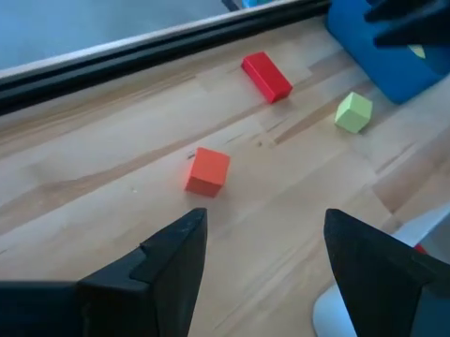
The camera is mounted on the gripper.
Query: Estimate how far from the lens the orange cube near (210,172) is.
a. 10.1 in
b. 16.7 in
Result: a
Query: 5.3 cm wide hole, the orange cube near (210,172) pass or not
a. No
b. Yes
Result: b
